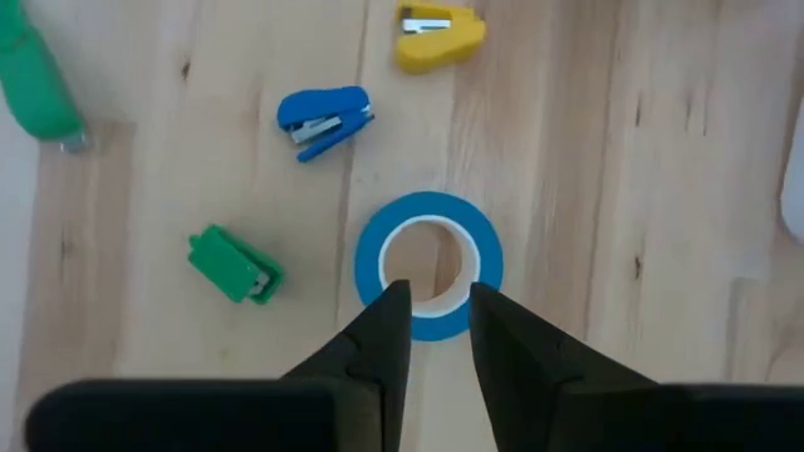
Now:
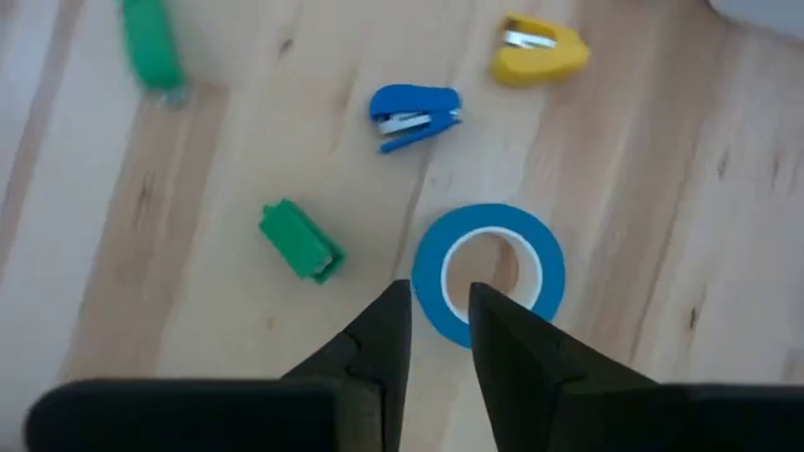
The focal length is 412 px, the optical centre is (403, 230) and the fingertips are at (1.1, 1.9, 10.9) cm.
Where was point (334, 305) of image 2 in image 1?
[284, 324]
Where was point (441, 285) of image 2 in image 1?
[381, 283]
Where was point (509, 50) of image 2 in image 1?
[408, 39]
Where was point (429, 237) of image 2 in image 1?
[364, 238]
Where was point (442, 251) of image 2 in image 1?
[377, 249]
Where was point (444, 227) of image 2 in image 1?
[377, 225]
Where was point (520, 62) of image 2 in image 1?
[421, 48]
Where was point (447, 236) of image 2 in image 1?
[381, 233]
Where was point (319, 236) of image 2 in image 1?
[251, 257]
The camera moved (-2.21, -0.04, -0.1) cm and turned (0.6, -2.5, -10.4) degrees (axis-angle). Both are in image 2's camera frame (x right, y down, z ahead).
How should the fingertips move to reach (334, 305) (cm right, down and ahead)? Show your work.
Match in image 1: (284, 324)
Lens distortion: small
With the camera's turn undone = (284, 324) rotated by (-0.6, 2.5, 10.4) degrees = (288, 306)
Disparity in x = 288 − 334 = -46 px
Pixels from centre = 288 − 403 = -115 px
Depth = (focal length × move right − pixels from centre × move ahead) / disparity = (412 × (-2.21) − (-115) × (-0.1)) / (-46) = (-910.52 − 11.5) / (-46) = -922.02 / (-46) = 20.0 cm
Right of the camera = (x − centre x) × depth / focal length = (334 − 403) × 20.0 / 412 = -3.3 cm
Down from the camera = (y − centre y) × depth / focal length = (305 − 230) × 20.0 / 412 = 3.6 cm
Offset = (right, down, depth) − fingertips = (-3.3, 3.6, 20.0) − (1.1, 1.9, 10.9) = (-4.4, 1.7, 9.1) cm
Between the fingers? no
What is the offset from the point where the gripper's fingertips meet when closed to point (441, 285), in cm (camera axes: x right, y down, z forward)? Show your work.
Match in image 1: (381, 283)
Lens distortion: small
With the camera's turn undone = (381, 283) rotated by (-0.6, 2.5, 10.4) degrees = (389, 284)
Disparity in x = 389 − 441 = -52 px
Pixels from centre = 389 − 403 = -14 px
Depth = (focal length × move right − pixels from centre × move ahead) / disparity = (412 × (-2.21) − (-14) × (-0.1)) / (-52) = (-910.52 − 1.4) / (-52) = -911.92 / (-52) = 17.5 cm
Right of the camera = (x − centre x) × depth / focal length = (441 − 403) × 17.5 / 412 = 1.6 cm
Down from the camera = (y − centre y) × depth / focal length = (285 − 230) × 17.5 / 412 = 2.3 cm
Offset = (right, down, depth) − fingertips = (1.6, 2.3, 17.5) − (1.1, 1.9, 10.9) = (0.5, 0.4, 6.6) cm
Between the fingers? no
